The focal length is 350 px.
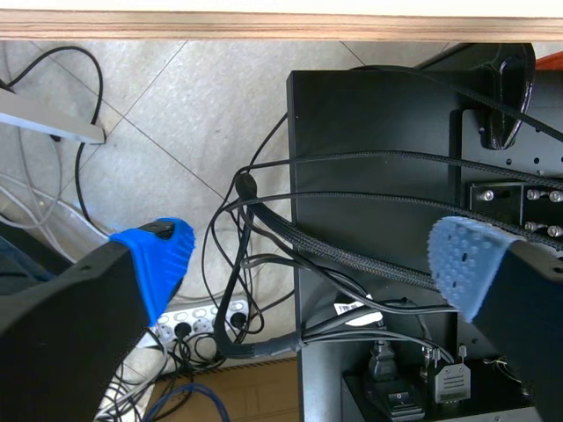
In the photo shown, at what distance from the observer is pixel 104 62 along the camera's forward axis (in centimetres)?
75.2

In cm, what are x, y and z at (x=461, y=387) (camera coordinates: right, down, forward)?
(15.4, 14.8, 29.8)

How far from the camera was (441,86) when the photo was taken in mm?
316

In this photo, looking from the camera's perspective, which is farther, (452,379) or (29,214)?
(29,214)

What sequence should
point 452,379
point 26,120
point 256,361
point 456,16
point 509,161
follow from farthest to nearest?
point 256,361, point 26,120, point 509,161, point 452,379, point 456,16

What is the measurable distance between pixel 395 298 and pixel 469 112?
0.189 metres

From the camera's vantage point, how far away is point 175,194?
2.656 ft

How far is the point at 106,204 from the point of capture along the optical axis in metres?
0.794

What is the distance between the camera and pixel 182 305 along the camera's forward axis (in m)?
0.800

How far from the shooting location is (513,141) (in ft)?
1.049

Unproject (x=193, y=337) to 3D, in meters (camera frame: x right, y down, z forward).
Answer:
(-0.208, 0.275, 0.794)

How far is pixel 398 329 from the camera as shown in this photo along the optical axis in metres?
0.342

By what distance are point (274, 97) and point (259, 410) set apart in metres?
0.692

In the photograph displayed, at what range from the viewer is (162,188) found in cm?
80.4

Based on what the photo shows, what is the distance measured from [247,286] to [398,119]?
0.594m

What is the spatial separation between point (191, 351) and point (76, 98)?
2.065ft

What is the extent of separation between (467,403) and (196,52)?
2.620 ft

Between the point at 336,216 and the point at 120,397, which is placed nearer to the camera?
the point at 336,216

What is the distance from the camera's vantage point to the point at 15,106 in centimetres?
52.2

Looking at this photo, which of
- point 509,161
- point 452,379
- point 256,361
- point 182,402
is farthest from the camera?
point 256,361

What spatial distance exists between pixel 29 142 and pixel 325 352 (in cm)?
79.4

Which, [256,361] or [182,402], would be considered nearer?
[182,402]

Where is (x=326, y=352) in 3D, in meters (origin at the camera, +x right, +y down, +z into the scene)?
(0.042, 0.135, 0.344)
